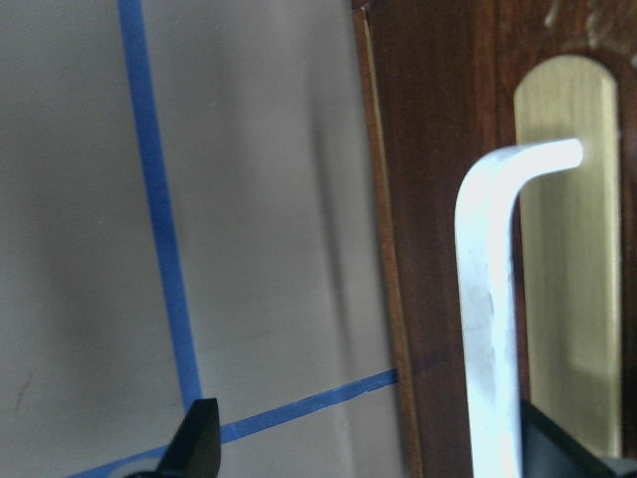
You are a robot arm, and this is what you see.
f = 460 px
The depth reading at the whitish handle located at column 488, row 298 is 12.6 cm.
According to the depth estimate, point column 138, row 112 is 21.5 cm from the camera.
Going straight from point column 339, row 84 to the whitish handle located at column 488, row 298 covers 17.3 cm.
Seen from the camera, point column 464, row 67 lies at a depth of 18.8 cm.
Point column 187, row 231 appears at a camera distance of 23.0 cm.
